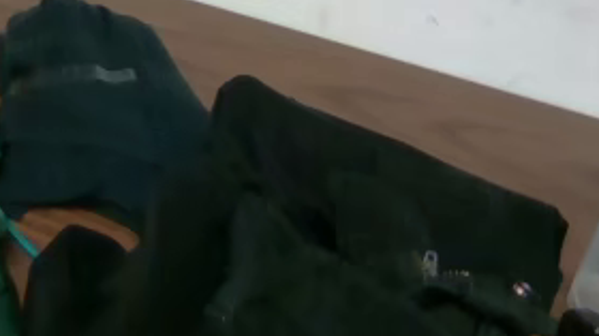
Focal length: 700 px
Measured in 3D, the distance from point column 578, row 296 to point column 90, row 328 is twenty-seven centimetres.
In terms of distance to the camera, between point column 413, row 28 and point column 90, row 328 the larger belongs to point column 413, row 28.
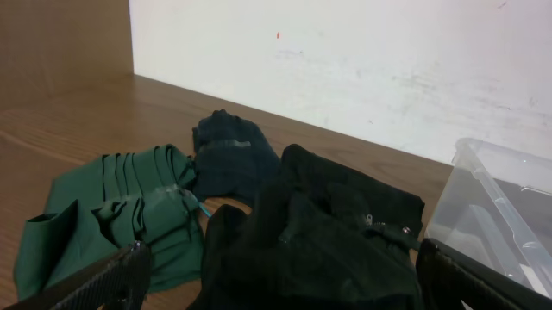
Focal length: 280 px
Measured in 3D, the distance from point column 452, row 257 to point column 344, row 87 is fifty-four centimetres.
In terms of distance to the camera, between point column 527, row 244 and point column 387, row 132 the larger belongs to point column 387, row 132.
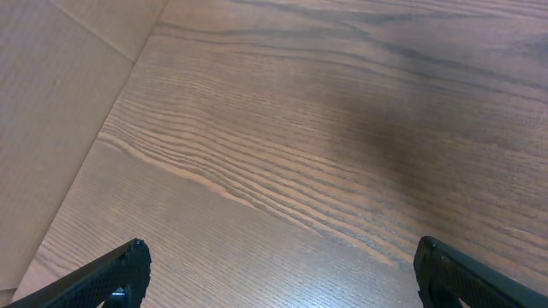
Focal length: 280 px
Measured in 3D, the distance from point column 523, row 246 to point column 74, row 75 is fifty-five centimetres.
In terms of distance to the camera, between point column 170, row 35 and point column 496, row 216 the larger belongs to point column 170, row 35.
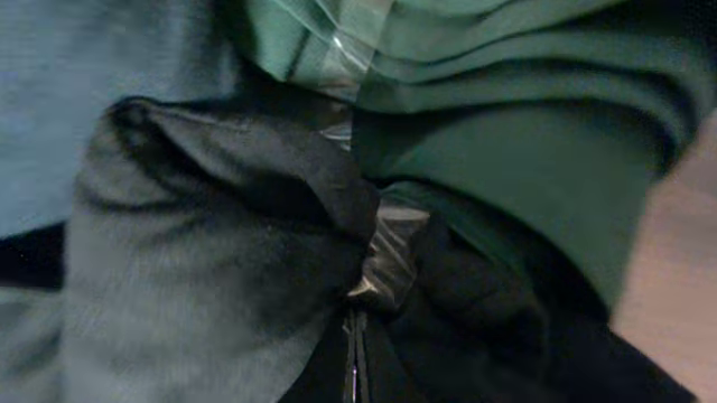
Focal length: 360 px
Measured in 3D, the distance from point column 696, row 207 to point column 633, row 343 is six centimetres.
